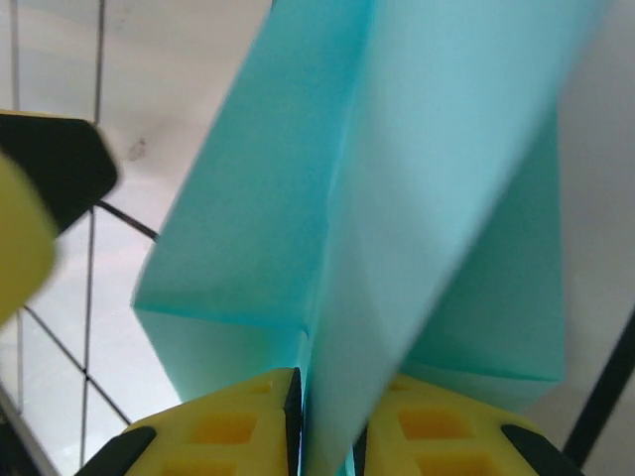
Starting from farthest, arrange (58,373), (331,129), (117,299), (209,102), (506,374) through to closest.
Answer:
1. (58,373)
2. (117,299)
3. (209,102)
4. (331,129)
5. (506,374)

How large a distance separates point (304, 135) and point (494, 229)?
5.4 centimetres

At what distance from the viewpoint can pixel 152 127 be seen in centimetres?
14.8

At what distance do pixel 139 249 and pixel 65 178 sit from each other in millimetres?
82

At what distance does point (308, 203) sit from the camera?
0.110m

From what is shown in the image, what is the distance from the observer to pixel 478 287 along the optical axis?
0.269 feet

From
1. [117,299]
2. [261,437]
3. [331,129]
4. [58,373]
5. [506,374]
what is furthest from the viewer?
[58,373]

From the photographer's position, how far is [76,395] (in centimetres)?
22.5

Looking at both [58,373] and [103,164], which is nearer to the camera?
[103,164]

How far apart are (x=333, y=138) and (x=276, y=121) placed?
1.7 cm

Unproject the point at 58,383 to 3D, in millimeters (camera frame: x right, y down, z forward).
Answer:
(-162, 88, 242)

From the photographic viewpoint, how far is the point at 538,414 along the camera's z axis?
0.079 metres

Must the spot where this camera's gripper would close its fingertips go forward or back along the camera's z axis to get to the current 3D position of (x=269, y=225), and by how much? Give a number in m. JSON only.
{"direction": "forward", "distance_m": 0.021}

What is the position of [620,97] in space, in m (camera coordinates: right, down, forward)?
(0.051, -0.024, 0.066)

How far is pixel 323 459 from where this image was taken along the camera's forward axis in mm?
75

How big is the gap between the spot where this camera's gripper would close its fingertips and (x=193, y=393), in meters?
0.063

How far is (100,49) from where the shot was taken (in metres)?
0.165

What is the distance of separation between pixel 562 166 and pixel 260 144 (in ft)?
0.239

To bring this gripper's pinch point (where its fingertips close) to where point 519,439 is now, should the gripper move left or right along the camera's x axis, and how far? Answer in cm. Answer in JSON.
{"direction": "right", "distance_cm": 2.8}

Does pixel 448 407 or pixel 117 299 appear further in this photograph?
pixel 117 299

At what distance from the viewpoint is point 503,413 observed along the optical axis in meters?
0.066

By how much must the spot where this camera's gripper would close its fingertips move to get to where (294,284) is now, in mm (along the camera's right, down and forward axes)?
(-9, -22, 23)

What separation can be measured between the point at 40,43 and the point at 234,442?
230 millimetres

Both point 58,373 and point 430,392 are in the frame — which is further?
point 58,373

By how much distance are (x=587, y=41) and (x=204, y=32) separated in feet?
0.348

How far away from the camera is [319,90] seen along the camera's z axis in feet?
0.332

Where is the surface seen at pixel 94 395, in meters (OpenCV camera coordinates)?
(-0.121, 0.083, 0.211)
